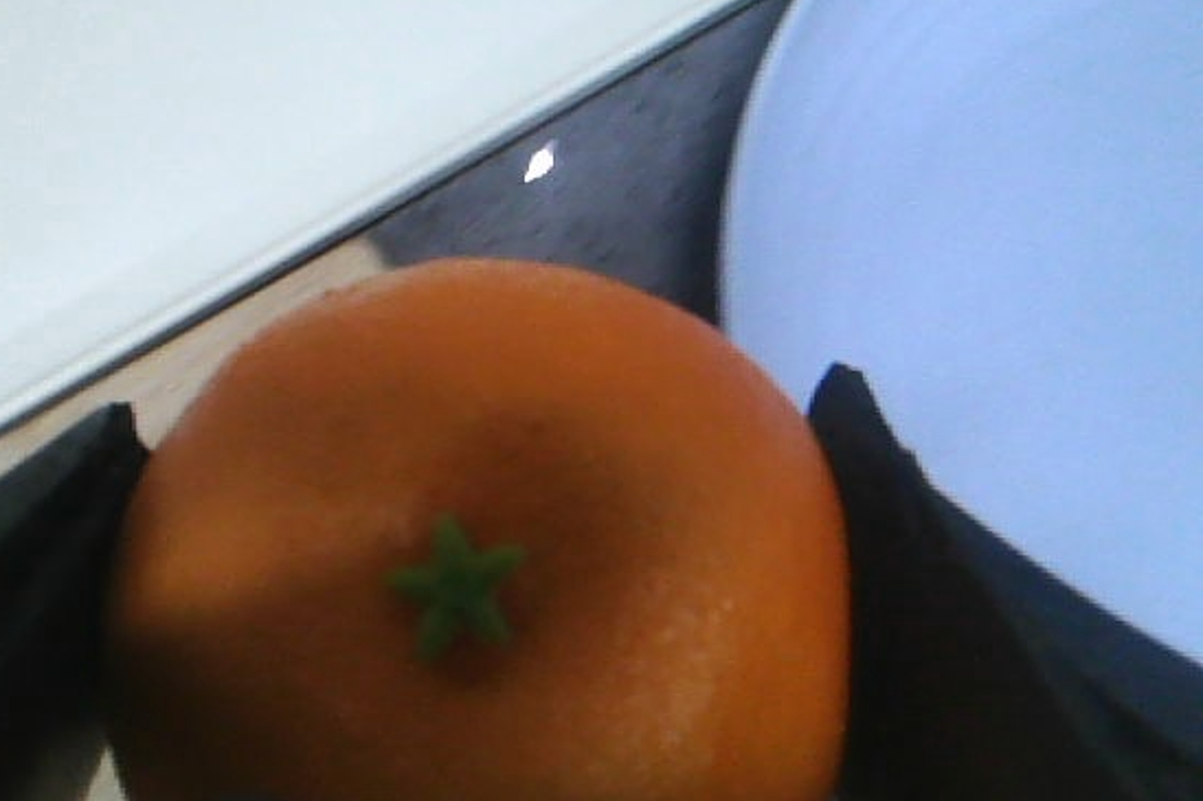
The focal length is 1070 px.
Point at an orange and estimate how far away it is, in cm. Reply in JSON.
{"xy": [532, 424], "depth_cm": 8.8}
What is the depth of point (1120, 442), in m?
0.199
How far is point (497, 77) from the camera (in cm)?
22.1
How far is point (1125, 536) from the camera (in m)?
0.194
